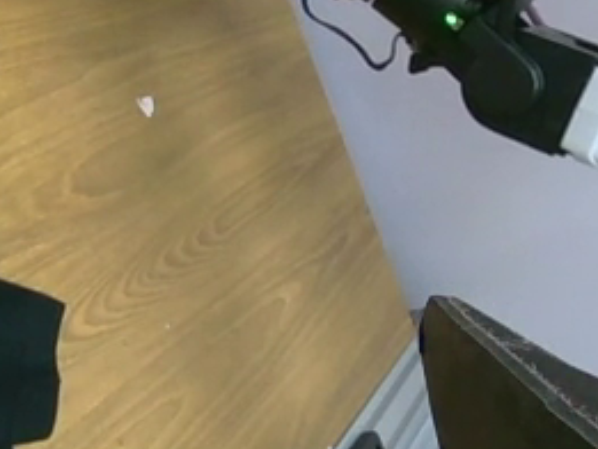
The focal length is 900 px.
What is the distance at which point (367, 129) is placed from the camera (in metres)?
0.852

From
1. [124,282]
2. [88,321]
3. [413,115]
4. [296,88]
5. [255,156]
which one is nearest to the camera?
[88,321]

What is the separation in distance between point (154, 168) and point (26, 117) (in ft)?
0.365

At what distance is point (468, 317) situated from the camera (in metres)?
0.132

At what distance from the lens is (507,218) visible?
33.11 inches

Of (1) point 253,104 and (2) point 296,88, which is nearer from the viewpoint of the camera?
(1) point 253,104

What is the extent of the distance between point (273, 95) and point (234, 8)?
0.255 ft

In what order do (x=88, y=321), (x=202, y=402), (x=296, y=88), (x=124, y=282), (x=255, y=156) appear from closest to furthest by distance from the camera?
(x=88, y=321)
(x=124, y=282)
(x=202, y=402)
(x=255, y=156)
(x=296, y=88)

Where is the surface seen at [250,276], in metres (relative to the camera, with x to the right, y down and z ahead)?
(-0.035, 0.037, 0.644)

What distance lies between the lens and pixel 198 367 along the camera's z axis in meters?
0.568

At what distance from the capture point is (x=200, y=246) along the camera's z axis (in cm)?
60.2

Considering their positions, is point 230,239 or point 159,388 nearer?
point 159,388

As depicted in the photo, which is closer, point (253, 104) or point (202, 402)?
point (202, 402)

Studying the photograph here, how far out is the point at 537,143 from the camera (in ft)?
1.625

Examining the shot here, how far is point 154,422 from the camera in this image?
518mm

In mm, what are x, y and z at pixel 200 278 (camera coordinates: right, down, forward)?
(-66, 36, 593)

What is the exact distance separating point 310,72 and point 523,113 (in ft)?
1.141

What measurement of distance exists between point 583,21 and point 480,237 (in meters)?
0.213

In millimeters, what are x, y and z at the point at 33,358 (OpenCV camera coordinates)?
(-133, 67, 438)

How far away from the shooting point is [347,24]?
0.829 meters

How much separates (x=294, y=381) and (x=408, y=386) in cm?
19.3

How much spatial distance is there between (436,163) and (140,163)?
360 mm

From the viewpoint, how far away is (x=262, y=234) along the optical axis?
0.673 metres
